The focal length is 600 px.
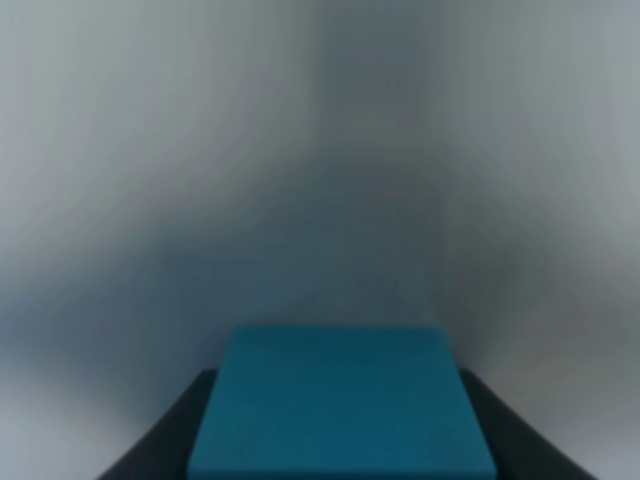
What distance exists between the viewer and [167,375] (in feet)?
0.404

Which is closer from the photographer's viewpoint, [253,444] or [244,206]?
[253,444]

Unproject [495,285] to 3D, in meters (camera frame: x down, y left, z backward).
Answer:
(0.008, -0.032, -0.115)

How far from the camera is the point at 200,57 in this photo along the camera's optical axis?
3.99 inches

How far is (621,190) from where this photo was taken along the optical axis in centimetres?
10.8

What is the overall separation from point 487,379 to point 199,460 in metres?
0.062

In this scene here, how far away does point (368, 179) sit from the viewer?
0.355ft

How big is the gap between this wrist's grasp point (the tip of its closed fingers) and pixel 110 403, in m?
0.048

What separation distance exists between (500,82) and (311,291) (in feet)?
0.165

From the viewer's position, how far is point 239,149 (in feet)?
0.353

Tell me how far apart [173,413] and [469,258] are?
5.9 cm

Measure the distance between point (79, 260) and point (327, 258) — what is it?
0.047m

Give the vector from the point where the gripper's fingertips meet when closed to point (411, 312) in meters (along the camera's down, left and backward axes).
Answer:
(-0.017, -0.013, 0.007)

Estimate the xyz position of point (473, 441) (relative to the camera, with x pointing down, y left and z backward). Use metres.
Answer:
(0.029, -0.022, -0.090)

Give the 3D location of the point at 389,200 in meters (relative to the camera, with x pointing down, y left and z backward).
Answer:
(-0.008, -0.012, -0.110)

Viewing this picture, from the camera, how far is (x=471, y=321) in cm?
11.7

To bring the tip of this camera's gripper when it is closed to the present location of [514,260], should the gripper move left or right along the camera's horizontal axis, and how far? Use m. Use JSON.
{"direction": "right", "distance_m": 0.032}

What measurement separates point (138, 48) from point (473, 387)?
82mm

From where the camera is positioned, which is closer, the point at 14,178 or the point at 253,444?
the point at 253,444

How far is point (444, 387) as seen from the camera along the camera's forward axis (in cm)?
10.1

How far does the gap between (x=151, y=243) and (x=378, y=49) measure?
0.177 feet

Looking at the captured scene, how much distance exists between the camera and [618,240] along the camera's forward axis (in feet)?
0.367

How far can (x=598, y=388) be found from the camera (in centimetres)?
12.2
